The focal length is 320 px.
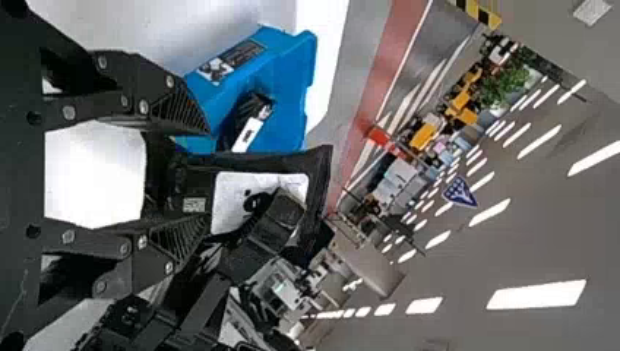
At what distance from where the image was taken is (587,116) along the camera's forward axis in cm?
514.9

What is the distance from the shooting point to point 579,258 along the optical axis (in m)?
2.85

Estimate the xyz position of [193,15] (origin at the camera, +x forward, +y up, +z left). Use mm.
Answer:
(355, 180, 132)

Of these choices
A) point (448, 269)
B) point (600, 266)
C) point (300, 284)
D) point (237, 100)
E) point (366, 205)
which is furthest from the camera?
point (366, 205)

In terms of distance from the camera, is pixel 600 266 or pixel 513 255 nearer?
pixel 600 266

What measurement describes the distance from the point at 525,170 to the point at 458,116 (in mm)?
3845

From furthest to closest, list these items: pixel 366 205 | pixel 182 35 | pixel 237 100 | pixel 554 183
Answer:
pixel 366 205 → pixel 554 183 → pixel 237 100 → pixel 182 35

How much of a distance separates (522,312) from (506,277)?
29.36 inches

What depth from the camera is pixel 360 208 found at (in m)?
8.92

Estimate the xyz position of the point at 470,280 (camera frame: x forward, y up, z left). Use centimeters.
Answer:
(426.8, -143.8, -216.7)

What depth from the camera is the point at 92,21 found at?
0.28 m

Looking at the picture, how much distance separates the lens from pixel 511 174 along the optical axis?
6.00 meters

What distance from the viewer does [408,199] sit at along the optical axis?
9.69 meters

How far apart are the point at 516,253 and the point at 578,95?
4469 mm

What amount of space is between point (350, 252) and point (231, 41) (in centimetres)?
710.1

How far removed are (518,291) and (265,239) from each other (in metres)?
3.83

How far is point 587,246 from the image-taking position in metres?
2.90

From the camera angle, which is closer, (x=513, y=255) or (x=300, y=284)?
(x=513, y=255)

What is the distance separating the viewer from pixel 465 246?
5.21 meters

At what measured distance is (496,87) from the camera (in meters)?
9.47

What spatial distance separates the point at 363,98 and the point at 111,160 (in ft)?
11.56

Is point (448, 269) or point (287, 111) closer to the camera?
point (287, 111)

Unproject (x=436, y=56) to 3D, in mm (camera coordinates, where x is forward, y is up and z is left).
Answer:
(5073, 1905, -2031)
